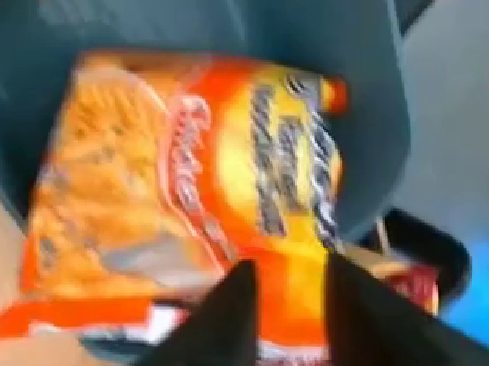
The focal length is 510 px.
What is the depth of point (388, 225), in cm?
33.3
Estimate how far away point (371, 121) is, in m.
0.195
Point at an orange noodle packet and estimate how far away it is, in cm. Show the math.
Pixel: (190, 176)
Endpoints: (34, 193), (330, 212)
Size in pixels = sqrt((330 - 34)**2 + (212 - 193)**2) = 297 px
Actual size ~ 9.4 cm
Distance = focal length * actual size / size in pixels = 510 * 9.4 / 297 = 16.1 cm
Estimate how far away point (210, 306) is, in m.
0.081
